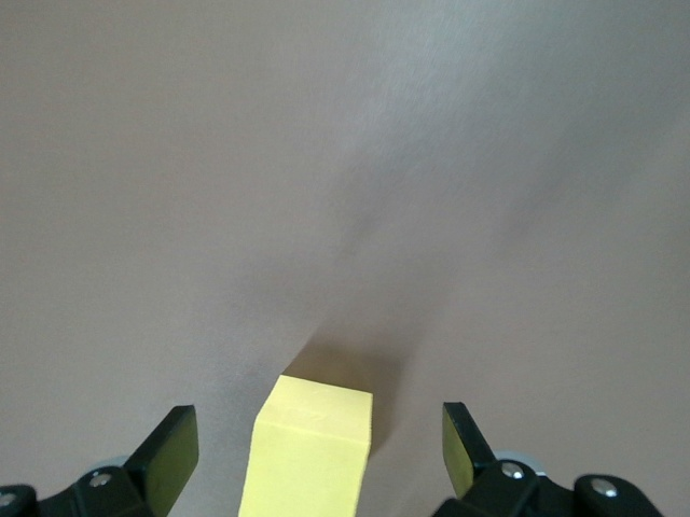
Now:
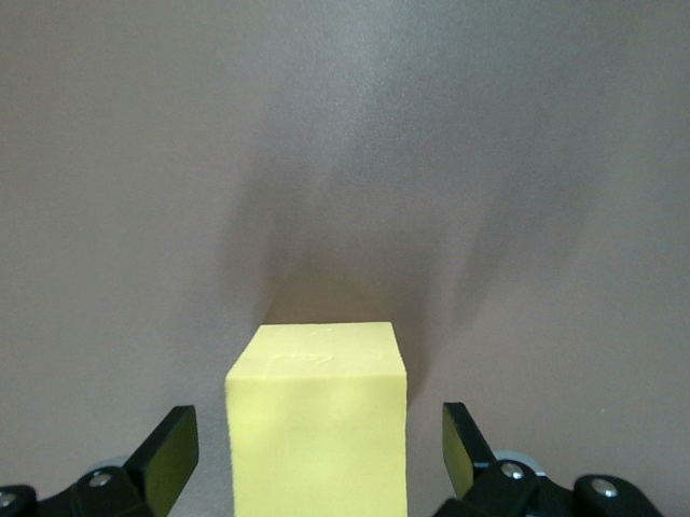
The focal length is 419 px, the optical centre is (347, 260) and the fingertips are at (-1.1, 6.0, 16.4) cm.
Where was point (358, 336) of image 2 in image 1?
[346, 402]
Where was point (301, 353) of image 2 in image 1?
[305, 409]
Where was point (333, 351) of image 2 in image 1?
[326, 412]
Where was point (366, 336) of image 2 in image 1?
[350, 404]
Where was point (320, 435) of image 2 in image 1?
[307, 469]
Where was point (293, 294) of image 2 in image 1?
[308, 356]
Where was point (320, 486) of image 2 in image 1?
[299, 501]
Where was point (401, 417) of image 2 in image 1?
[360, 469]
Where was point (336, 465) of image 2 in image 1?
[312, 490]
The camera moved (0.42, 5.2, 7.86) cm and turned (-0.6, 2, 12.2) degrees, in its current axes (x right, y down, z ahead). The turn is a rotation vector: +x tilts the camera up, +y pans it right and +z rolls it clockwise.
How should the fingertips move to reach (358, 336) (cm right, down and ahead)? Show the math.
Same point in image 1: (346, 402)
Lens distortion: small
Corrected for the turn = (346, 402) rotated by (0.6, -2, -12.2) degrees = (361, 396)
Disparity in y = 396 - 336 = 60 px
Pixels from centre = 396 - 260 = 136 px
Depth = (focal length * move down - pixels from centre * move ahead) / disparity = (419 * 5.2 - 136 * 7.86) / 60 = (2178.8 - 1068.96) / 60 = 1109.84 / 60 = 18.5 cm
Right of the camera = (x - centre x) * depth / focal length = (358 - 347) * 18.5 / 419 = 0.5 cm
Down from the camera = (y - centre y) * depth / focal length = (336 - 260) * 18.5 / 419 = 3.4 cm
From the fingertips = (right, down, depth) - fingertips = (0.5, 3.4, 18.5) - (-1.1, 6.0, 16.4) = (1.6, -2.6, 2.1) cm
Is that point where the fingertips would close? no
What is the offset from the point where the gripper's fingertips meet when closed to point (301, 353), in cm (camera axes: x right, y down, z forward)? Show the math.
Same point in image 1: (305, 409)
Lens distortion: small
Corrected for the turn = (305, 409) rotated by (0.6, -2, -12.2) degrees = (322, 412)
Disparity in y = 412 - 353 = 59 px
Pixels from centre = 412 - 260 = 152 px
Depth = (focal length * move down - pixels from centre * move ahead) / disparity = (419 * 5.2 - 152 * 7.86) / 59 = (2178.8 - 1194.72) / 59 = 984.08 / 59 = 16.7 cm
Right of the camera = (x - centre x) * depth / focal length = (301 - 347) * 16.7 / 419 = -1.8 cm
Down from the camera = (y - centre y) * depth / focal length = (353 - 260) * 16.7 / 419 = 3.7 cm
From the fingertips = (right, down, depth) - fingertips = (-1.8, 3.7, 16.7) - (-1.1, 6.0, 16.4) = (-0.7, -2.3, 0.3) cm
Is that point where the fingertips would close? no
